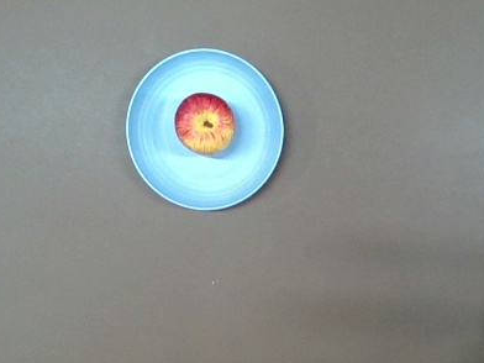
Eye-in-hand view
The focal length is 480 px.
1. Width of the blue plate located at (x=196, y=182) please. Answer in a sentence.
It's about 19.7 cm across.
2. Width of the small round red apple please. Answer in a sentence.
It's about 7.0 cm across.
